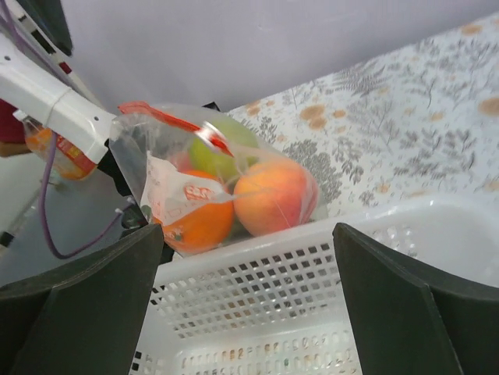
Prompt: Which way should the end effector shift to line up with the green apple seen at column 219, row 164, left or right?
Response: From what I can see, left.

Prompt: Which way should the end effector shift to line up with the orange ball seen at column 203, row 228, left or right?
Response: From what I can see, left.

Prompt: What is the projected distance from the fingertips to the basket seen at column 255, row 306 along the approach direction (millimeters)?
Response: About 22 millimeters along the axis.

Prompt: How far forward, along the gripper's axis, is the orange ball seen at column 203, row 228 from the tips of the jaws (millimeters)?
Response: Something like 61 millimeters.

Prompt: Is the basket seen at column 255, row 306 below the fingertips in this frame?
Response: Yes.

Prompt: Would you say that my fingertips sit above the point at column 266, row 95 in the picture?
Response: No.

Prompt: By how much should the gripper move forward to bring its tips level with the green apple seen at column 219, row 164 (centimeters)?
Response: Looks like 12.2 centimeters.

